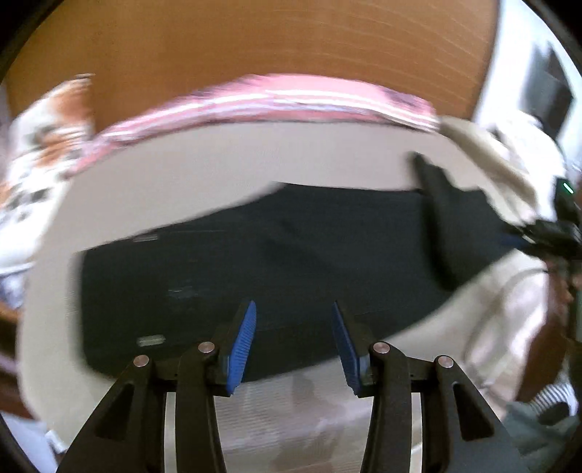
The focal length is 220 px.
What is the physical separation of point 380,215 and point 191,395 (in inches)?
12.67

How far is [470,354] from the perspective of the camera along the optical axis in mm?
196

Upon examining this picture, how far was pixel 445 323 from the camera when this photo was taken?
0.224 m

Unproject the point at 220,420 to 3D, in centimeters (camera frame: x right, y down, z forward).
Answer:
(-6.5, 16.0, 15.1)

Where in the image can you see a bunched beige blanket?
(501, 163)

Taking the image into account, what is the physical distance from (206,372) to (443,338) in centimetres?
27.1

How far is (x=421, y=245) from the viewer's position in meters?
0.291

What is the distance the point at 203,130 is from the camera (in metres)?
0.423

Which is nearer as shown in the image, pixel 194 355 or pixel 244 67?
pixel 194 355

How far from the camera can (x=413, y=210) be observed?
331mm

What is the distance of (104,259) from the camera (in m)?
0.225

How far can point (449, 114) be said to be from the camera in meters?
0.614

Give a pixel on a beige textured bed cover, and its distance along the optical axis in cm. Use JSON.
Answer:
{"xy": [218, 160], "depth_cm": 36.6}

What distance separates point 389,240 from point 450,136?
678mm

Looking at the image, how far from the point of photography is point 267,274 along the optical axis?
24.3 centimetres

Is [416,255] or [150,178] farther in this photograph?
[150,178]

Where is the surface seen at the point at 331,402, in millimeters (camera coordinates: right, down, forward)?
(37, 147, 170)

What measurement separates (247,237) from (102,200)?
0.317m
